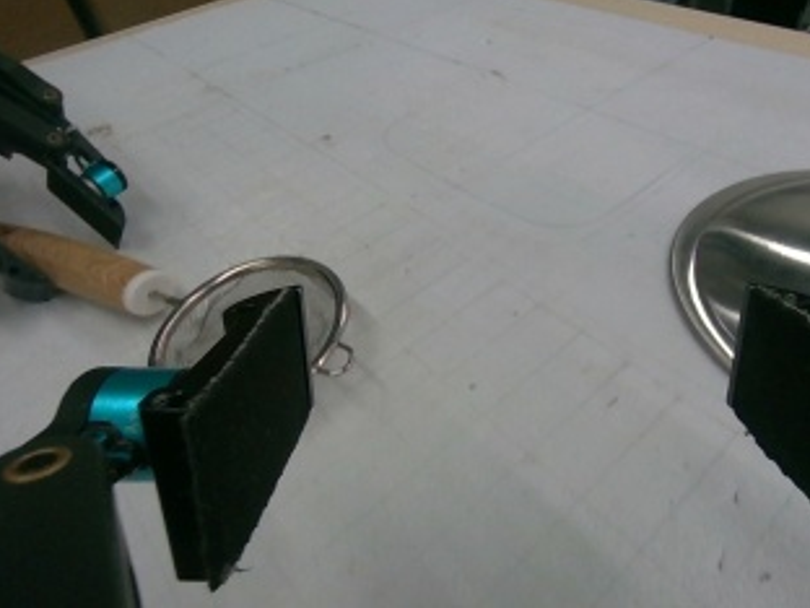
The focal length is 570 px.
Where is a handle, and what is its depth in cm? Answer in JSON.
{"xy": [89, 271], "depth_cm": 21.6}
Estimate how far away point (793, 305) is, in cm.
8.7
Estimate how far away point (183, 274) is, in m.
0.239
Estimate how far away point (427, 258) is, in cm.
23.1
